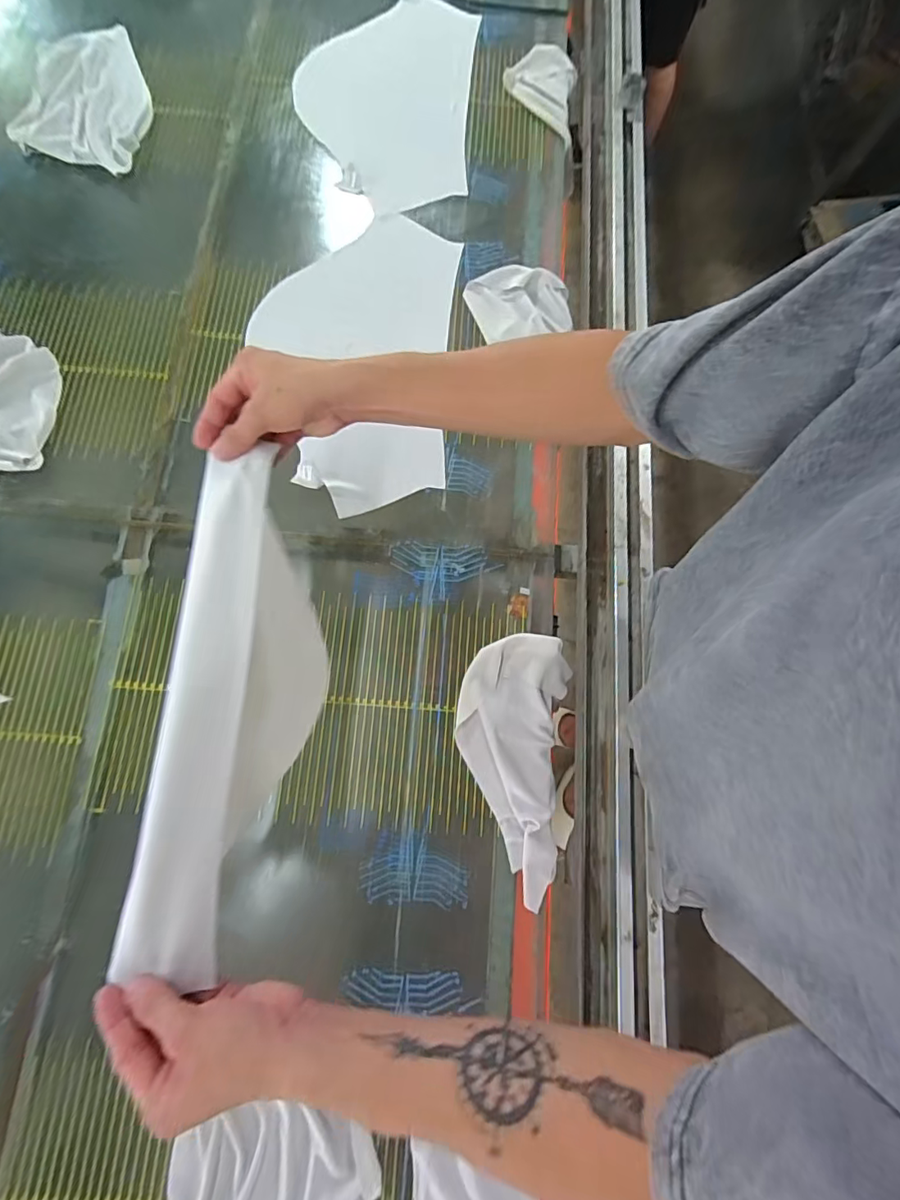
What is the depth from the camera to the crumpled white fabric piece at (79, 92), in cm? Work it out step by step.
Opposite edges: (116, 25), (115, 176)
Real span parallel to the image plane ≈ 24.4 cm
Span in pixels = sqrt((116 - 115)^2 + (176 - 25)^2) = 151 px
Focal length ≈ 500 px
Distance from the camera = focal length * real span / span in pixels = 500 * 24.4 / 151 = 80.8 cm
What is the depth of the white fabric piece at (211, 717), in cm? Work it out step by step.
Opposite edges: (273, 446), (169, 984)
Real span parallel to the image plane ≈ 54.8 cm
Span in pixels = sqrt((273 - 169)^2 + (984 - 446)^2) = 548 px
Distance from the camera = focal length * real span / span in pixels = 500 * 54.8 / 548 = 50.0 cm
